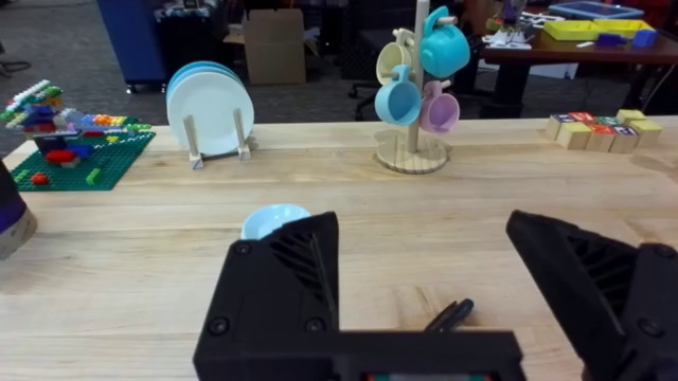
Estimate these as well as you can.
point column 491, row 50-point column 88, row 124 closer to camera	point column 88, row 124
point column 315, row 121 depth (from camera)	268 cm
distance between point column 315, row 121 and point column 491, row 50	151 cm
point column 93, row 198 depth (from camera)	50 cm
